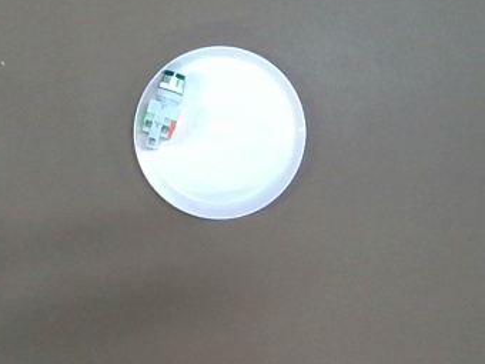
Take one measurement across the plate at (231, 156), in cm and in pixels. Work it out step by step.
Real size: about 18.5 cm
Opposite edges: (159, 193), (280, 72)
Size in pixels = sqrt((280 - 159)^2 + (193 - 72)^2) = 171 px
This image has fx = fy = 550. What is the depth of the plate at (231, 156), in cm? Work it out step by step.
Distance from the camera = focal length * real size / size in pixels = 550 * 18.5 / 171 = 59.5 cm
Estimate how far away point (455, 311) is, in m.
0.62
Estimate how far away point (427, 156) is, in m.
0.60
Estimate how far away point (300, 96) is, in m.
0.60
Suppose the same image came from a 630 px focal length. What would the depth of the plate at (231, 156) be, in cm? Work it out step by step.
Distance from the camera = focal length * real size / size in pixels = 630 * 18.5 / 171 = 68.2 cm
